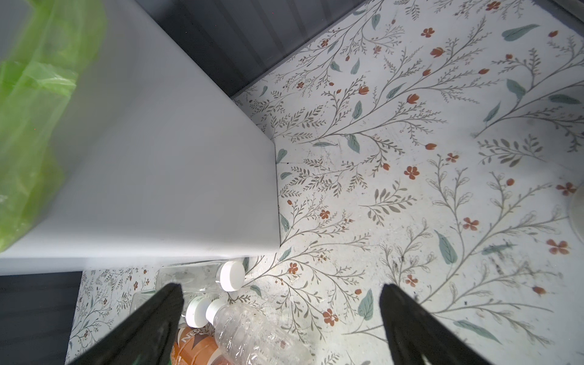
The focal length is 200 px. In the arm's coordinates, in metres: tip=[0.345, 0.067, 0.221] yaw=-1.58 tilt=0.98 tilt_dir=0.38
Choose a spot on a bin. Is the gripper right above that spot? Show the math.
Bin: pixel (158, 158)
Spot straight below the gripper: (358, 280)
Gap right in the image ≈ -0.106 m
Gap up in the image ≈ 0.089 m
Image right, in the arm's axes = (cos(yaw), sin(yaw)) = (cos(-1.58), sin(-1.58)) = (-0.009, -1.000)
Image up, in the arm's axes = (-sin(yaw), cos(yaw)) = (1.000, -0.009)
Move = gap right * image right + gap up * image up = -0.106 * (-0.009, -1.000) + 0.089 * (1.000, -0.009) = (0.090, 0.105) m
Goal = tip + move = (0.345, 0.067) + (0.090, 0.105) = (0.435, 0.172) m
Distance to move = sqrt(0.090^2 + 0.105^2) = 0.138 m
Lined up (within 0.02 m)? 0.138 >= 0.02, so no
